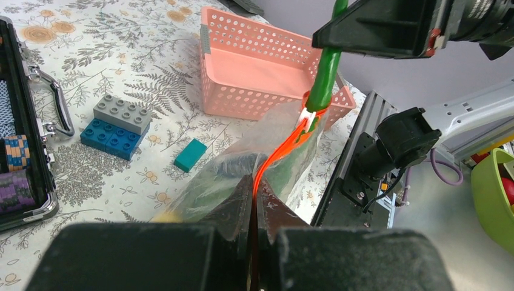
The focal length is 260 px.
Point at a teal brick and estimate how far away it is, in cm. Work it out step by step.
Pixel: (188, 157)
Opposite edges: (179, 168), (201, 142)
Apparent size = sqrt((201 - 179)**2 + (168 - 142)**2) = 34 px
Physical size ~ 5.1 cm
Distance = focal length * physical size / apparent size = 260 * 5.1 / 34 = 39.0 cm
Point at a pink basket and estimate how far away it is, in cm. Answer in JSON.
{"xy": [259, 59], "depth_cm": 60.6}
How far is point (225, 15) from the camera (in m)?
0.51
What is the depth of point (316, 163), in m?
0.49
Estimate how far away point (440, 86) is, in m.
0.67
